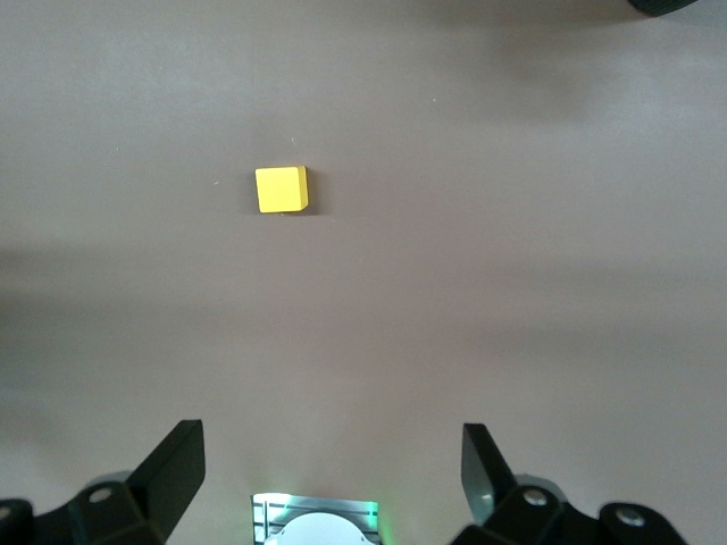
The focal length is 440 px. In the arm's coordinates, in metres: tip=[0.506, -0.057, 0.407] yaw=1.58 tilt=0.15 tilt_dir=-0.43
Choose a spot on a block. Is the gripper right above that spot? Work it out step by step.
Block: pixel (284, 184)
Where the gripper would land: (375, 241)
Offset right in the picture ≈ -0.101 m
Offset up in the picture ≈ 0.075 m
Picture right, in the arm's axes = (cos(yaw), sin(yaw)) = (cos(1.58), sin(1.58)) = (-0.009, 1.000)
Picture up, in the arm's axes = (-sin(yaw), cos(yaw)) = (-1.000, -0.009)
Move = offset right × picture right + offset up × picture up = -0.101 × (-0.009, 1.000) + 0.075 × (-1.000, -0.009) = (-0.074, -0.102) m
New position = tip + move = (0.506, -0.057) + (-0.074, -0.102) = (0.432, -0.159) m
Distance to move = √((-0.074)² + (-0.102)²) = 0.126 m
Lined up (within 0.02 m)? 0.126 ≥ 0.02, so no
